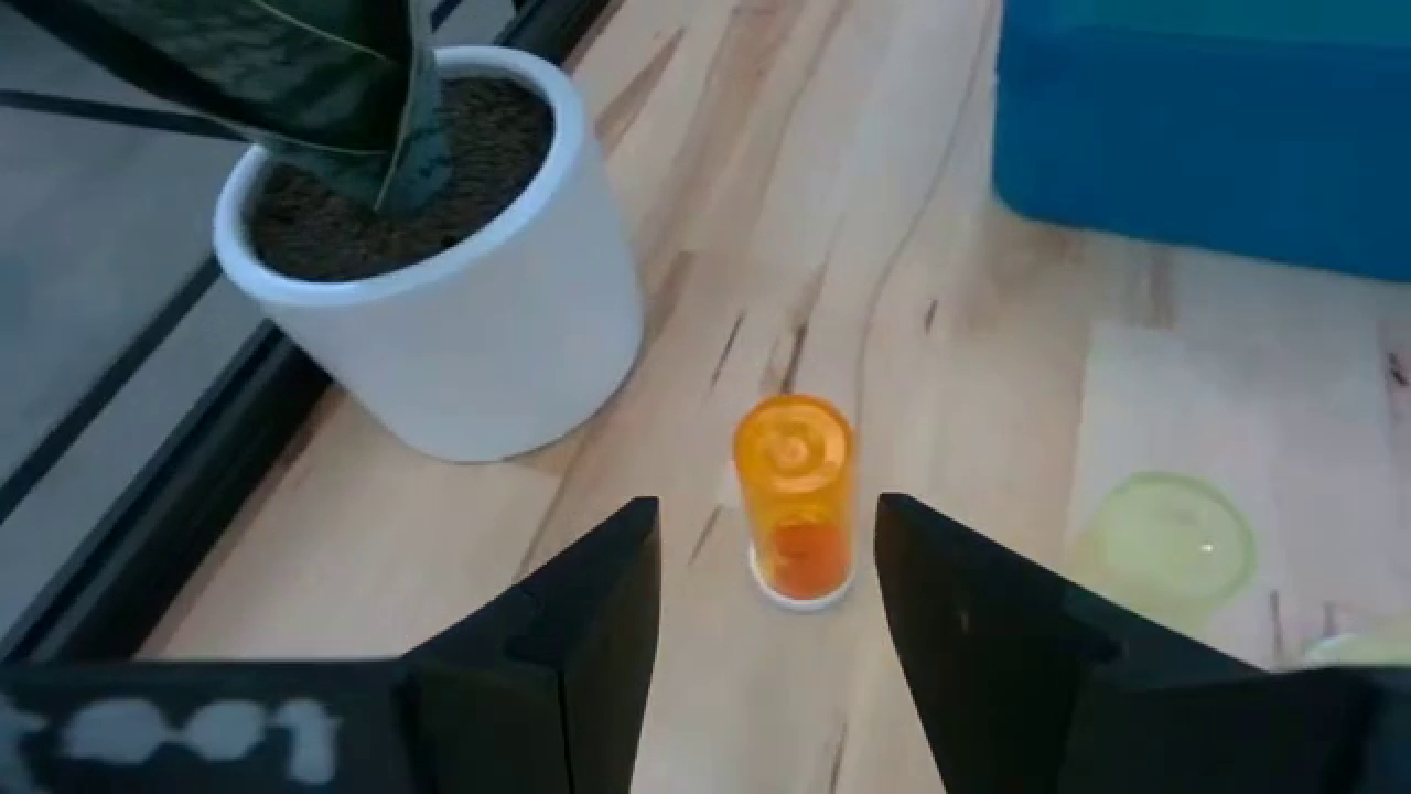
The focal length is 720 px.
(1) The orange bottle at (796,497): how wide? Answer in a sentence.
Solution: I'd put it at 0.8 inches.
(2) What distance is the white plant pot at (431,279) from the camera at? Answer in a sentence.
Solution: I'd say 6.0 inches.
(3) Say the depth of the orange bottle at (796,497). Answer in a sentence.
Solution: It's roughly 5.2 inches from the lens.
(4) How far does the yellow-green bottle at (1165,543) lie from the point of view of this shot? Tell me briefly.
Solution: Depth: 6.7 inches.
